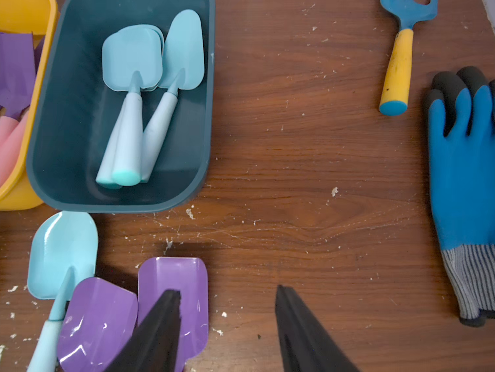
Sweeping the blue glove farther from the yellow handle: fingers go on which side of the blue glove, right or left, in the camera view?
left
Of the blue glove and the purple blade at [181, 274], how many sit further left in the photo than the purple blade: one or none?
none
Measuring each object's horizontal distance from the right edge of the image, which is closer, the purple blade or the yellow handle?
the yellow handle
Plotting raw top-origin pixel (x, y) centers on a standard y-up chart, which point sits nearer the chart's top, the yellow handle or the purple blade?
the purple blade
